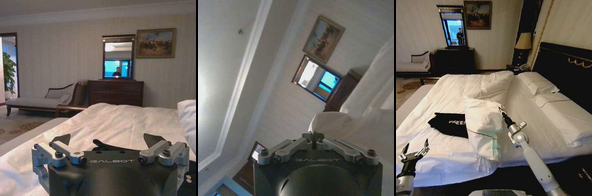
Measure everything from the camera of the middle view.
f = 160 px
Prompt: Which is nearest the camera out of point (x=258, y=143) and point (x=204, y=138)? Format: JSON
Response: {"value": "point (x=204, y=138)"}

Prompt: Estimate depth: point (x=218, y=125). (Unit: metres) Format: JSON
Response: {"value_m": 3.55}

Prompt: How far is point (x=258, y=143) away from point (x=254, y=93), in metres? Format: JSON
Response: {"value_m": 1.85}

